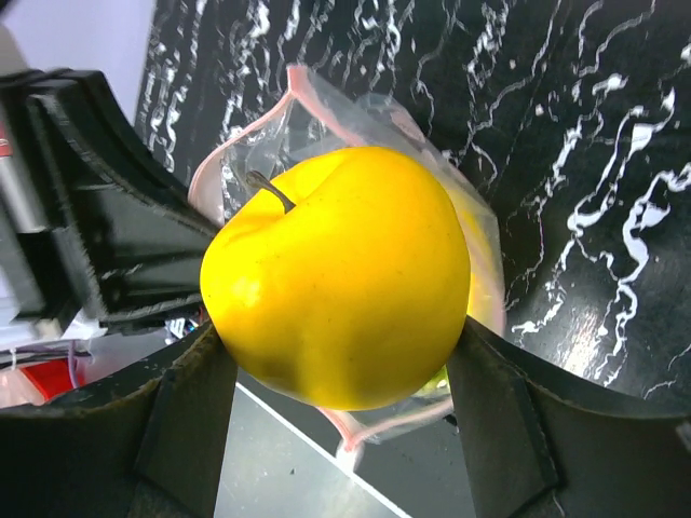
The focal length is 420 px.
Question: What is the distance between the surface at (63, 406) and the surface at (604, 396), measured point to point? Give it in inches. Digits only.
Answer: 3.7

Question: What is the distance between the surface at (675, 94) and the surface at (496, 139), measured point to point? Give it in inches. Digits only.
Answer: 5.2

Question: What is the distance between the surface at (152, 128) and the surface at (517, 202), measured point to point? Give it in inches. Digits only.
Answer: 22.1

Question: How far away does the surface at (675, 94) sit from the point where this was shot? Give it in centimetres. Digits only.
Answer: 31.1

